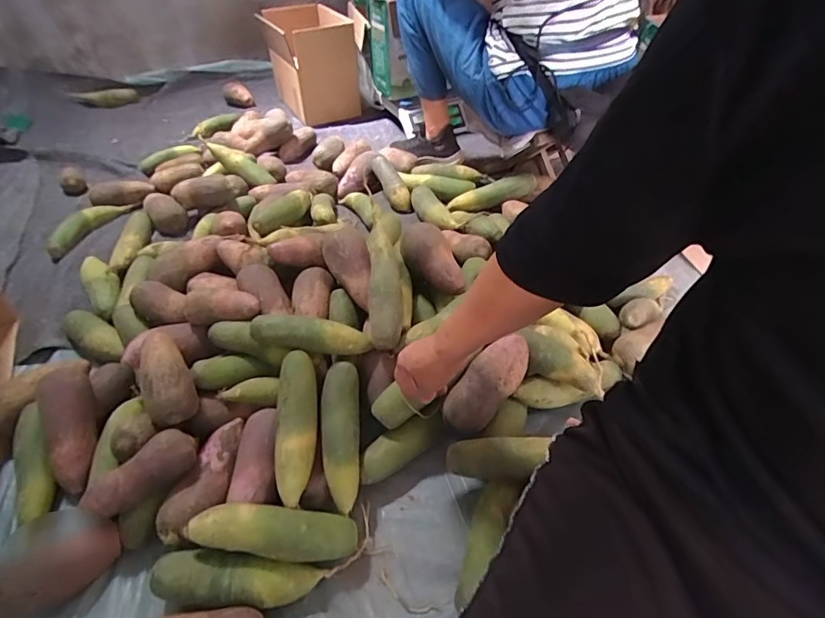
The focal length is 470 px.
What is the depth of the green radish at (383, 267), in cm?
73.9
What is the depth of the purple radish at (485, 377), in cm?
65.7
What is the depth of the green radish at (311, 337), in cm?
71.2
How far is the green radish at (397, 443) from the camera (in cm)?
68.0
